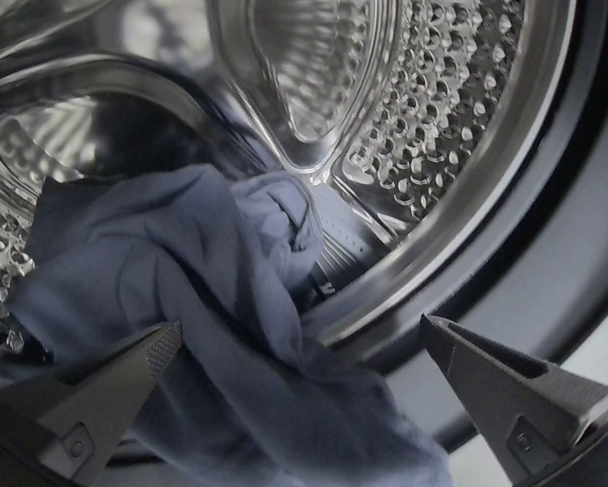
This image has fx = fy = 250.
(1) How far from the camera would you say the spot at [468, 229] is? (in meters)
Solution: Around 0.112 m.
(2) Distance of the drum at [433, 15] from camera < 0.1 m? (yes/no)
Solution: No.
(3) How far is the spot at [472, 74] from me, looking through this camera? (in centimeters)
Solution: Around 17.3 cm.
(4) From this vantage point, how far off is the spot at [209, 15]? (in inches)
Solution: Around 5.8 in.
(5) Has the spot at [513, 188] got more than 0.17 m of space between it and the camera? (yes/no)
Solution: No.
